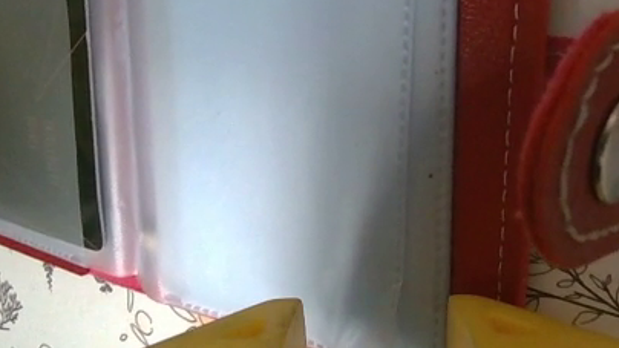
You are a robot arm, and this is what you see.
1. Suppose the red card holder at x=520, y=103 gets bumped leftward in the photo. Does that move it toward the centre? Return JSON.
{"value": "yes"}
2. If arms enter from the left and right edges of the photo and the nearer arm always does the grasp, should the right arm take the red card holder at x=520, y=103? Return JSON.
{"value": "yes"}
